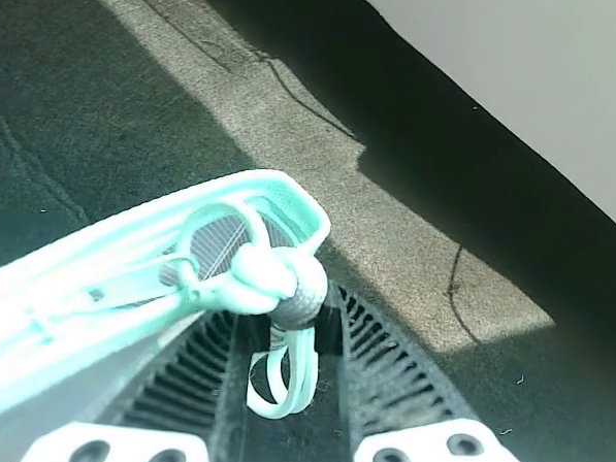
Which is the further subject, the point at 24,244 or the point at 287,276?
the point at 24,244

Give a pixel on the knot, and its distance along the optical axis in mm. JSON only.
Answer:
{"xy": [267, 276], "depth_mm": 109}

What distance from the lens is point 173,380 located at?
0.301ft

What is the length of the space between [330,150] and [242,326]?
26.9 cm

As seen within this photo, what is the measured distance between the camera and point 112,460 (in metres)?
0.071

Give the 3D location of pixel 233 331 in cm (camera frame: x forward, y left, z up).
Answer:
(10.7, 1.7, -2.3)

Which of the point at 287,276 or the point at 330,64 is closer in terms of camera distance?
the point at 287,276

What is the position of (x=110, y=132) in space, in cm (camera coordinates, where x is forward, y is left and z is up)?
(34.4, 14.3, 7.1)

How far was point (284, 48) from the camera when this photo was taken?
1.271 feet

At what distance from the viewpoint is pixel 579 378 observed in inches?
12.92

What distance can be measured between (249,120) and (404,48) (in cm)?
15.3

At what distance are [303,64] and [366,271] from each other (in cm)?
18.1

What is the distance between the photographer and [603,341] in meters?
0.340

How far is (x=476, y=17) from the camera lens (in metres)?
0.313

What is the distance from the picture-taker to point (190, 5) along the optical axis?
0.388m

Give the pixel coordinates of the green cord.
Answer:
(284, 378)

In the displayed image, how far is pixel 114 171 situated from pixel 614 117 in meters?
0.342

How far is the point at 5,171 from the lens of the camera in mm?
324

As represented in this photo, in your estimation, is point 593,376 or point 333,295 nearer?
point 333,295
